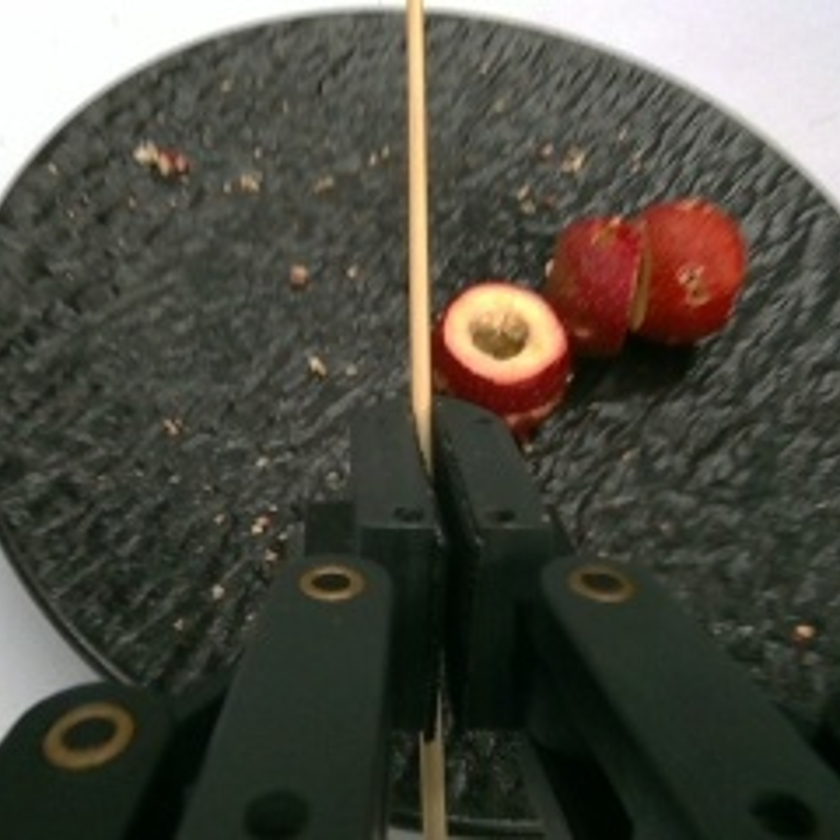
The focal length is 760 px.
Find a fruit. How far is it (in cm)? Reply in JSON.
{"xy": [498, 344], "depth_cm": 15.6}
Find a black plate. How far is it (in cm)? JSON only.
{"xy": [736, 460], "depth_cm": 16.1}
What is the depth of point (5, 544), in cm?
12.7
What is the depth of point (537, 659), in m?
0.072
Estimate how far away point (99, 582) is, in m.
0.127
